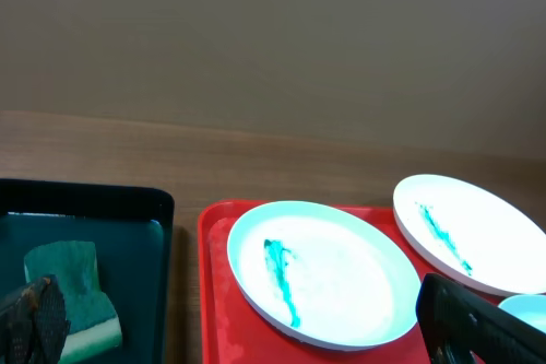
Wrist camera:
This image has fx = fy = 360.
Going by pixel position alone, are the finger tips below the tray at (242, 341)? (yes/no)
no

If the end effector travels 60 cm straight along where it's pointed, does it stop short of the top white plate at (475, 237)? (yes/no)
no

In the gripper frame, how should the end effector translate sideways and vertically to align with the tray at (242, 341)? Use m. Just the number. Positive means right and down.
(0.001, 0.167)

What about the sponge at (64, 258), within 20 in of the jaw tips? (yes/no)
yes

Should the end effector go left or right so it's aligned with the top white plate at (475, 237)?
right

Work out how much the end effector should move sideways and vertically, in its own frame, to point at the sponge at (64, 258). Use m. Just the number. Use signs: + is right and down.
(-0.138, 0.112)

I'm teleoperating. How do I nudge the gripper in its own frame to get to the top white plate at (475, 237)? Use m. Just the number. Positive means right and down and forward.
(0.285, 0.193, 0.278)

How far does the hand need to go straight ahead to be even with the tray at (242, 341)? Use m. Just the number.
0.115

